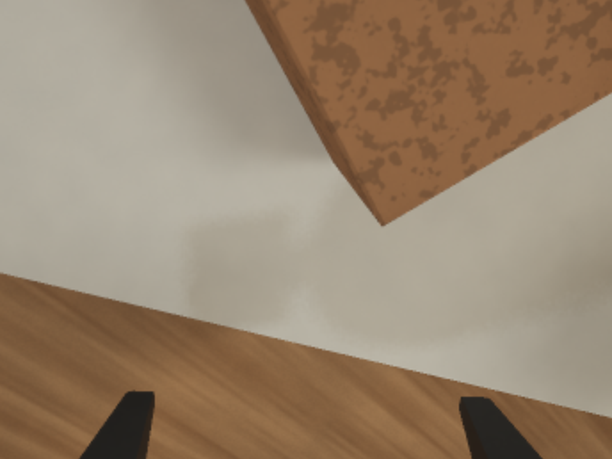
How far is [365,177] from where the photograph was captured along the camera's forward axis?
0.131m

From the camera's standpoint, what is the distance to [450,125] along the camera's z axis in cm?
13.0

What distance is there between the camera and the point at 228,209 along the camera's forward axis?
165 millimetres

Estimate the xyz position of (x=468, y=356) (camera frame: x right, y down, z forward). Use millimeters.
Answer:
(54, 42, 222)

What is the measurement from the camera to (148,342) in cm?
18.1

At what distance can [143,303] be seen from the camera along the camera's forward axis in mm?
173

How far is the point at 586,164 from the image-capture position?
0.192 meters

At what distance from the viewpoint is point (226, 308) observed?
0.182 metres

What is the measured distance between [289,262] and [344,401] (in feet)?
0.206

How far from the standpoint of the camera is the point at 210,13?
138mm

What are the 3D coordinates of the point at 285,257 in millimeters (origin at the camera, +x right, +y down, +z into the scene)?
(-6, 8, 179)

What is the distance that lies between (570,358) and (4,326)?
0.189m

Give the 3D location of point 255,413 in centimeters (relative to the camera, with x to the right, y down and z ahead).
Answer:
(-1.7, 5.9, 20.8)

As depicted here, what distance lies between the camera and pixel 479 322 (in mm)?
215
